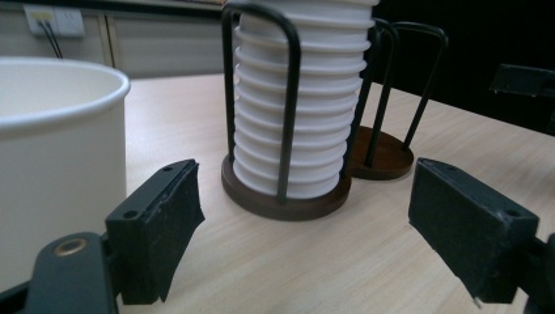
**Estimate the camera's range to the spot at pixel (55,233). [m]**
0.113 m

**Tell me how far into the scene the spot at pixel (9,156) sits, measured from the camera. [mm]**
89 mm

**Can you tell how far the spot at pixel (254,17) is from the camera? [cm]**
15.6 cm

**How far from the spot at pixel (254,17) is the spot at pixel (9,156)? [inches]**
4.9 in

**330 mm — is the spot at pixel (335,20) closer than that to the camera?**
yes

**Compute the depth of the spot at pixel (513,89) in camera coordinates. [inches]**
10.0 in

